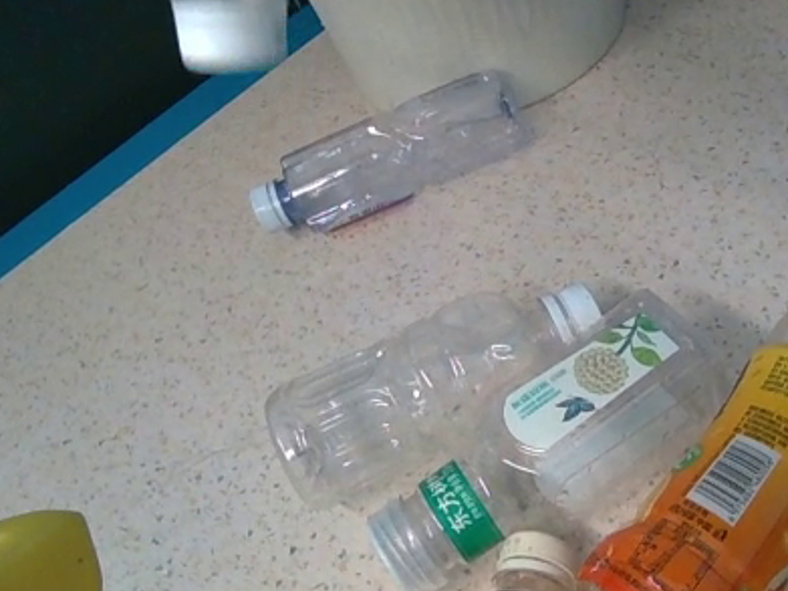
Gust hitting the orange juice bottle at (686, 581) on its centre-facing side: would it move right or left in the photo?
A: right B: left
A: right
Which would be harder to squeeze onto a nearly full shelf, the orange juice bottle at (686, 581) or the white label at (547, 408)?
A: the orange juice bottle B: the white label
A: the orange juice bottle
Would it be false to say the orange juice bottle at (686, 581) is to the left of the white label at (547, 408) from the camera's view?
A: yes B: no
A: yes
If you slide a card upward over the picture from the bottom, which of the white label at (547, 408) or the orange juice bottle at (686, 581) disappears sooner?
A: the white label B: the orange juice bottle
B: the orange juice bottle
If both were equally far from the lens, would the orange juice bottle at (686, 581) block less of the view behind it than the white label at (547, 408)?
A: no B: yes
A: no
